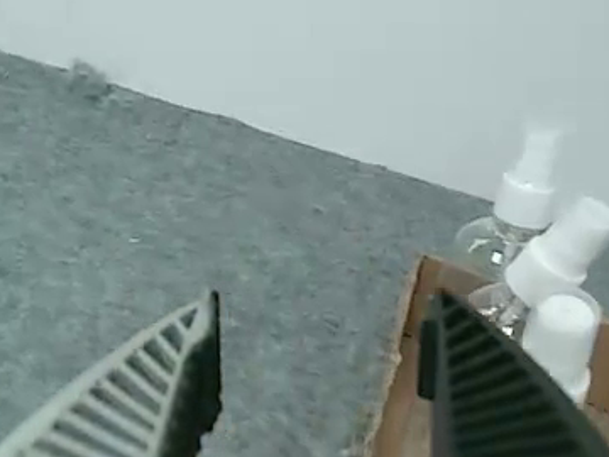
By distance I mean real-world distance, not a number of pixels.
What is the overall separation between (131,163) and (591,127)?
11.37 inches

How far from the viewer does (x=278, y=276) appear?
41.0 cm

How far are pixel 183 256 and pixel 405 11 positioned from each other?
20.1 centimetres

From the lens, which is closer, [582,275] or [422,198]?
[582,275]

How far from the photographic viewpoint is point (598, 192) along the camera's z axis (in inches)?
20.00

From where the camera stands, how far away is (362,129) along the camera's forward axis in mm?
512

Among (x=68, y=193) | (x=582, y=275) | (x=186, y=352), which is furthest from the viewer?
(x=68, y=193)

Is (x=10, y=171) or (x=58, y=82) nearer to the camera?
(x=10, y=171)

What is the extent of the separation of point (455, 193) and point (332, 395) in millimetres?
213

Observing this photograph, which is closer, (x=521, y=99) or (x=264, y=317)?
(x=264, y=317)

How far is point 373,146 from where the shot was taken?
517mm

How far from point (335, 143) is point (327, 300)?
0.499 ft

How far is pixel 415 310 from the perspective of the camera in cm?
38.3

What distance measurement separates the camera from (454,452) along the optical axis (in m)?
0.097

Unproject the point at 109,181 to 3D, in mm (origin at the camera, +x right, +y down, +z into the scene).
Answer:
(-113, -27, 438)

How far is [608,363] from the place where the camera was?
368mm

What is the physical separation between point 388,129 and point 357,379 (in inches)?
7.90

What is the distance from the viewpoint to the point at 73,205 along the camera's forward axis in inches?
16.37

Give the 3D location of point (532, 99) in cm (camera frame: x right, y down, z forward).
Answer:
(14.4, -8.2, 47.8)

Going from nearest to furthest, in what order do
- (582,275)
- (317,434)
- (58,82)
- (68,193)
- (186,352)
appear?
(186,352) → (582,275) → (317,434) → (68,193) → (58,82)

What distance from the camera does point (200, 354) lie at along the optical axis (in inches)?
4.50

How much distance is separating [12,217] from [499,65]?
0.977ft

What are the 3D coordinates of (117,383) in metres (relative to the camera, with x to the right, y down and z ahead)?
(-0.025, 0.021, 0.104)
